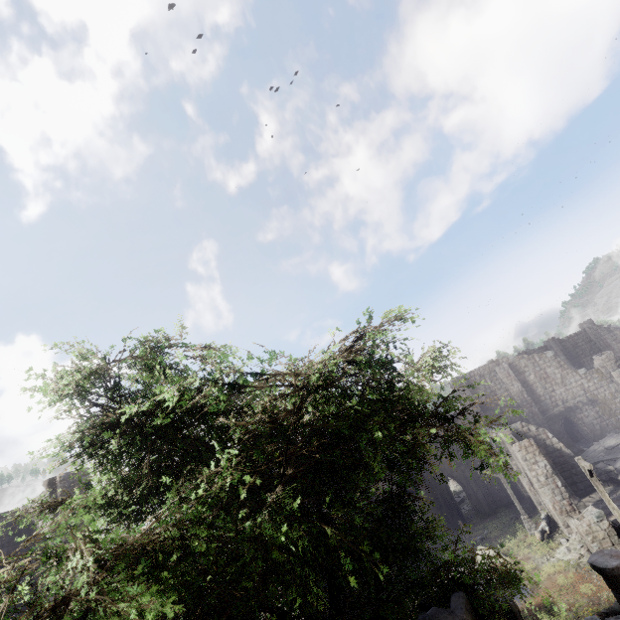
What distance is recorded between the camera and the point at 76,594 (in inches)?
120

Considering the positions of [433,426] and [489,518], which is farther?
[489,518]

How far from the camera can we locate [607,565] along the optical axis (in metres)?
5.46

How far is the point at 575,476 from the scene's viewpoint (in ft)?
79.1

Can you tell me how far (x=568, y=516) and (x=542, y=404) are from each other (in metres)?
17.6

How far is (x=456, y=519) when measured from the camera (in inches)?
1310

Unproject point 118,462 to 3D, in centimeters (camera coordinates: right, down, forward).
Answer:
(-329, 264, 545)

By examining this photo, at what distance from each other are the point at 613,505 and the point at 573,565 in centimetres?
466

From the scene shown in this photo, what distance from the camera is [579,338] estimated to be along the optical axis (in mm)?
42500

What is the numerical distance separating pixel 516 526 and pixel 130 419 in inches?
1167

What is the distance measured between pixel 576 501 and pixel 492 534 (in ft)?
29.4

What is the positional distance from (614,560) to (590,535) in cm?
1486

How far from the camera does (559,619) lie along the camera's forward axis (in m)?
13.0

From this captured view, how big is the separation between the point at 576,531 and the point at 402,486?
1944 cm

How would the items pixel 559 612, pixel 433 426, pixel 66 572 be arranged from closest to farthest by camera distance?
pixel 66 572
pixel 433 426
pixel 559 612

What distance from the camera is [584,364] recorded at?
4153 centimetres

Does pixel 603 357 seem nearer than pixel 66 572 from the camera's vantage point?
No

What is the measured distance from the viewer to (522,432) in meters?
26.1

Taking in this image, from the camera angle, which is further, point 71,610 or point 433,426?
point 433,426

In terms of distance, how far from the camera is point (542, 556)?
734 inches

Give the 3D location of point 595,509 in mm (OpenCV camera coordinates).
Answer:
(14657, 10250, 16152)

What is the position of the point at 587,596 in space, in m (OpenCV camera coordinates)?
(12.32, 12.75, 13.93)

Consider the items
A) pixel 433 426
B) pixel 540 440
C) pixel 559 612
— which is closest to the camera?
pixel 433 426
